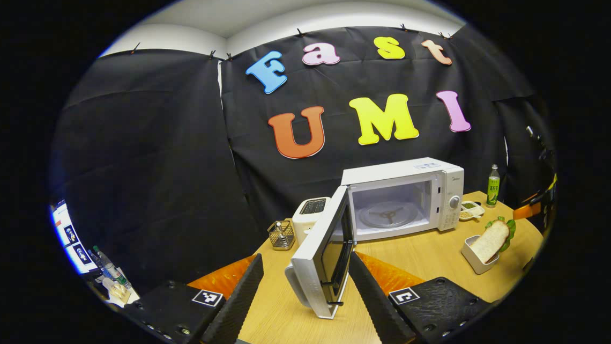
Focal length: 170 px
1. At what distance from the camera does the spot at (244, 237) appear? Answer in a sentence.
The camera is 869 mm from the spot at (244, 237).
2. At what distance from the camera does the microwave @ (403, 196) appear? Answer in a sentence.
The camera is 645 mm from the microwave @ (403, 196).
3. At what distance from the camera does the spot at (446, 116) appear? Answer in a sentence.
The camera is 674 mm from the spot at (446, 116).
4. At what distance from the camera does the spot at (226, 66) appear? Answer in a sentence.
The camera is 872 mm from the spot at (226, 66).
